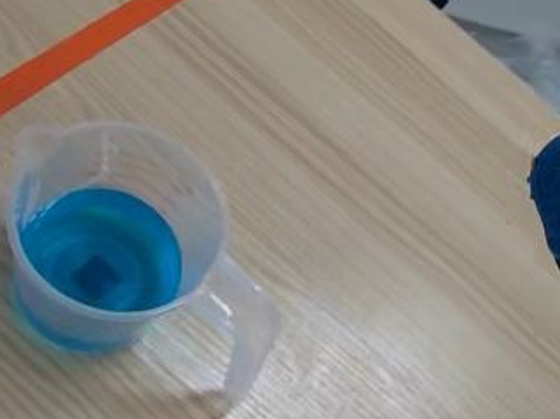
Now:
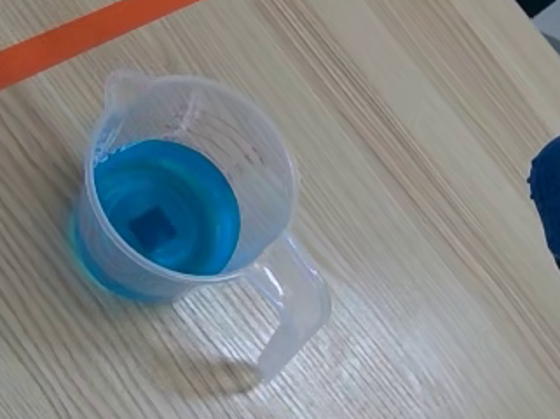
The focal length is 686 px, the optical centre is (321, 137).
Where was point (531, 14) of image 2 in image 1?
[441, 4]
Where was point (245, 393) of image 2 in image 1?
out of view
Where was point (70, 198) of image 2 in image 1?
[8, 264]
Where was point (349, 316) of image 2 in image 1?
[310, 325]
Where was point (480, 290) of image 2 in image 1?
[435, 275]
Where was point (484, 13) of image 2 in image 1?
[391, 10]
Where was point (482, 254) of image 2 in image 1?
[430, 240]
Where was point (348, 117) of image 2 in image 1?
[275, 134]
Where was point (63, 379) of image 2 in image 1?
out of view
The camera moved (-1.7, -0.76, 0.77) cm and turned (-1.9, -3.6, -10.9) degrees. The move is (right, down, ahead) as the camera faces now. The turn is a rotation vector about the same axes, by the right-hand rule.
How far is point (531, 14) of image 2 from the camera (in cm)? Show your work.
Same point in image 1: (441, 4)
Lens distortion: small
Corrected for the turn = (441, 4) rotated by (1.9, 3.6, 10.9) degrees = (512, 8)
Shift in x = 512 - 531 = -19 px
Pixels from centre = 512 - 321 = 191 px
Depth = (focal length * move right - pixels from centre * move ahead) / shift = (686 * (-1.7) - 191 * 0.77) / (-19) = (-1166.2 - 147.07) / (-19) = -1313.27 / (-19) = 69.1 cm
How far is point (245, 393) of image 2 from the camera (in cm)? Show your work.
Same point in image 1: out of view, so can't triangulate
Depth ≈ 34.9 cm
